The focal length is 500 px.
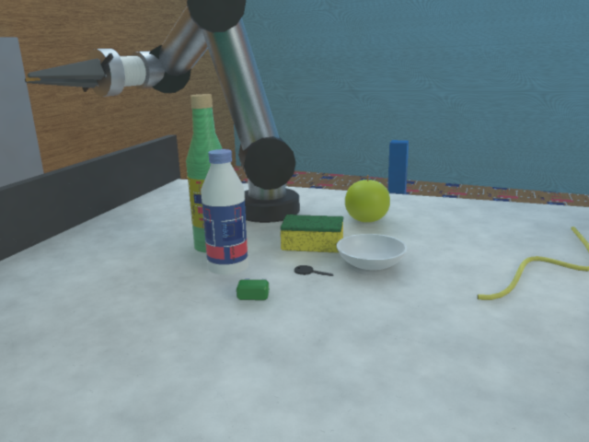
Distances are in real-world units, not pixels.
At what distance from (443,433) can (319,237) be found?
0.37 m

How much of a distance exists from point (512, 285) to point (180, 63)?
65.8 cm

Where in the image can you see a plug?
(252, 289)

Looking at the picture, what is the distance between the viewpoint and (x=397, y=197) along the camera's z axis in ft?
3.28

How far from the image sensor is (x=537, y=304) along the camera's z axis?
1.945 ft

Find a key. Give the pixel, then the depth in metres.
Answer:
(308, 271), 0.679 metres

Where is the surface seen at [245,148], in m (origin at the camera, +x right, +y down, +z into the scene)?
(-0.086, -0.126, 0.865)

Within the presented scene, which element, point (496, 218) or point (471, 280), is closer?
point (471, 280)

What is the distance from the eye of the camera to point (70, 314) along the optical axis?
581 millimetres

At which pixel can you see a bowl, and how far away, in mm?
(372, 250), 732 mm

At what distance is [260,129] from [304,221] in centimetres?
18.9

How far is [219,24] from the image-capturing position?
762mm

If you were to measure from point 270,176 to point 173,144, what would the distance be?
39.9cm

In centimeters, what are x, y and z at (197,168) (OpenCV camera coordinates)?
(-14.0, -7.6, 71.0)

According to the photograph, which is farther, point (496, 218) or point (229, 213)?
point (496, 218)

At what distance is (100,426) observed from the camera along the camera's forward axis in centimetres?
40.6

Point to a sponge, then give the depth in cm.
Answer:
[311,233], 73.8 cm

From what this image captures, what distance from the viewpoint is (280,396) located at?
0.44 m

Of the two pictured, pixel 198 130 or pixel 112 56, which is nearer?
pixel 198 130

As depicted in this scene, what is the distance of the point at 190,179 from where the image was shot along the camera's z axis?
2.378 ft

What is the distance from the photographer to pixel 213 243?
2.190ft
